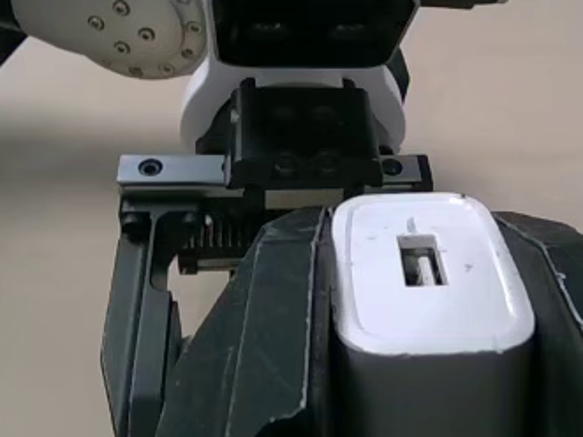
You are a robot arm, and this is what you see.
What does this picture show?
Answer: It shows a close-up of a robot gripper with a white-faced, rounded object that has a rectangular opening between its dark fingers.
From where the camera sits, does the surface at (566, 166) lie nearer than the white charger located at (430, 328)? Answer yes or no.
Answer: No.
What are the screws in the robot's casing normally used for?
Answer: They are used to fasten parts together.
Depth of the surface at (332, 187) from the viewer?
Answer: 162 millimetres.
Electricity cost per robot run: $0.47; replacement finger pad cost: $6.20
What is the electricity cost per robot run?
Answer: $0.47
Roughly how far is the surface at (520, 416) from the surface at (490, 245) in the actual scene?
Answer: 19 millimetres.
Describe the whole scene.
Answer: A black robotic gripper is seen up close, with a silver metal rail and white robot parts behind it. Between its dark fingers is an object with a white, rounded face and a small rectangular slot. The background is a plain beige surface.
